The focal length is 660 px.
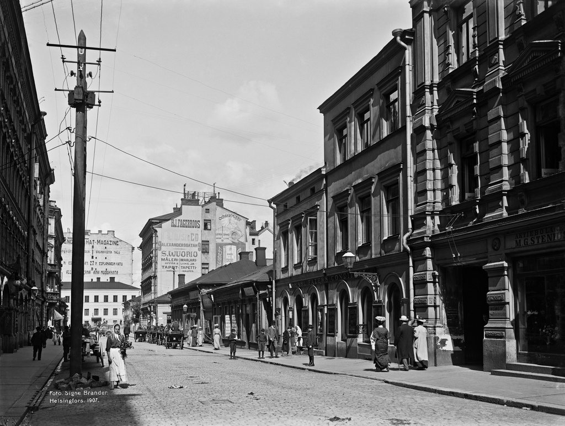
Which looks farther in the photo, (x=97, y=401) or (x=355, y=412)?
(x=97, y=401)

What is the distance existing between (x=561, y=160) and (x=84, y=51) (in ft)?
41.0

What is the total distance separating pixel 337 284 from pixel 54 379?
1325cm

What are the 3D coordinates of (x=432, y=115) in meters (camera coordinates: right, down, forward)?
(4.97, -3.22, 21.75)

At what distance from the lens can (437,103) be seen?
21812mm

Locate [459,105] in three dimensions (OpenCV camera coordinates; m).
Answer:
(5.40, -3.27, 20.03)

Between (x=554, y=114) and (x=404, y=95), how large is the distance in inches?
300

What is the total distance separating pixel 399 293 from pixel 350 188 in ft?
19.6

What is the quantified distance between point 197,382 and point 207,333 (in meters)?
38.4

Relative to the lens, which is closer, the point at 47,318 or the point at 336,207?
the point at 336,207

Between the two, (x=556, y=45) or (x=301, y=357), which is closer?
(x=556, y=45)

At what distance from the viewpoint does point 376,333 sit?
800 inches

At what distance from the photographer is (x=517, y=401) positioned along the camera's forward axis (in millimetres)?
12594

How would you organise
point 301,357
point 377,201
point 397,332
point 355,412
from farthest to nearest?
point 301,357 → point 377,201 → point 397,332 → point 355,412

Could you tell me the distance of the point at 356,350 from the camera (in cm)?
2645

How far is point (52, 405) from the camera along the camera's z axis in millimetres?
13367

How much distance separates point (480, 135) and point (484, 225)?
2.79 meters

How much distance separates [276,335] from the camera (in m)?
32.8

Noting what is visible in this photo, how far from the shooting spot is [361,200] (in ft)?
89.8

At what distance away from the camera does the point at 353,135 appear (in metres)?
28.1

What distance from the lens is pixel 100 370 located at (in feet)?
73.0

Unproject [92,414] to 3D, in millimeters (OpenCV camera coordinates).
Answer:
(-3421, 3625, 11797)

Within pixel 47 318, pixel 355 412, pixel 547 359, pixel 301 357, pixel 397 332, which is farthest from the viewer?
pixel 47 318
